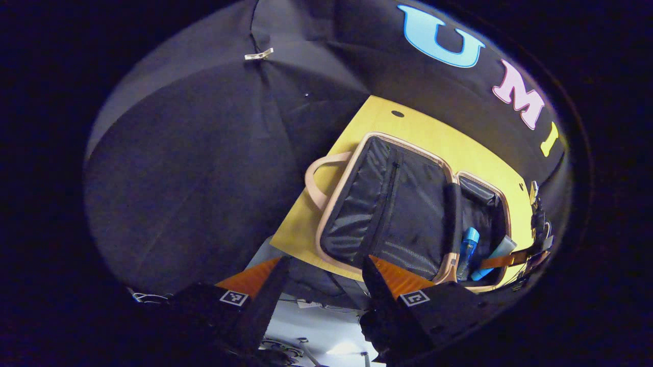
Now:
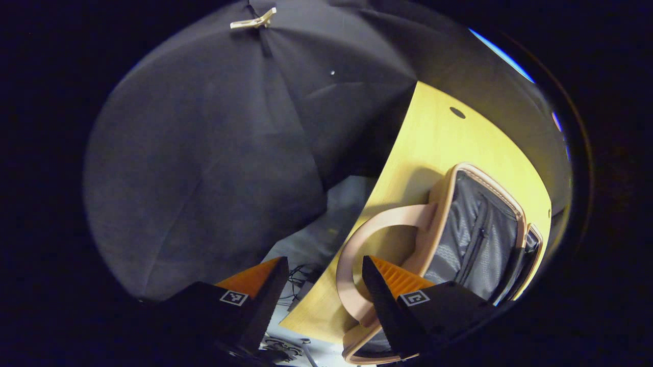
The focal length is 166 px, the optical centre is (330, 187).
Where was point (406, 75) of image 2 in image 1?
[361, 91]
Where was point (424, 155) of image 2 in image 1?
[360, 138]
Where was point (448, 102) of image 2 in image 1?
[392, 107]
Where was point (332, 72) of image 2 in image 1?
[307, 94]
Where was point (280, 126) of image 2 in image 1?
[272, 131]
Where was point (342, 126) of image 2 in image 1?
[313, 134]
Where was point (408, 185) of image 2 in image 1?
[348, 151]
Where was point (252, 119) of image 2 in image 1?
[255, 125]
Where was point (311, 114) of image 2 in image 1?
[292, 125]
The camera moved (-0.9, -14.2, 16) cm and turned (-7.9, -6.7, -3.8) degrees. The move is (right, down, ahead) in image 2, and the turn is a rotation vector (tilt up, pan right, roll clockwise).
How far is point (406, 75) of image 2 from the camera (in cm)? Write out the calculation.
In image 1: (361, 91)
Lens distortion: too large to triangulate
Depth ≈ 38.1 cm
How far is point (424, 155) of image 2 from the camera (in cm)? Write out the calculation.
In image 1: (360, 138)
Lens distortion: too large to triangulate
Depth ≈ 23.3 cm
